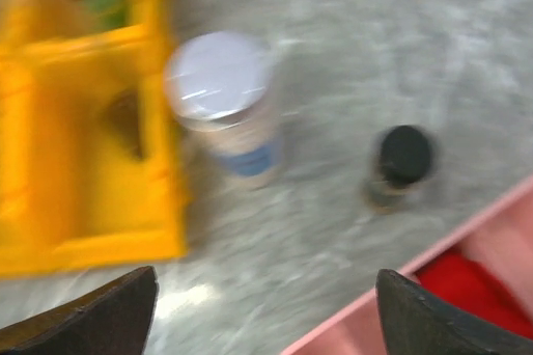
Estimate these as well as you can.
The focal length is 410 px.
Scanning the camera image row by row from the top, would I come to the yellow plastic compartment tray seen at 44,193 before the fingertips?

yes

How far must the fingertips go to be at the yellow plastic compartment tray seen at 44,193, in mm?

269 mm

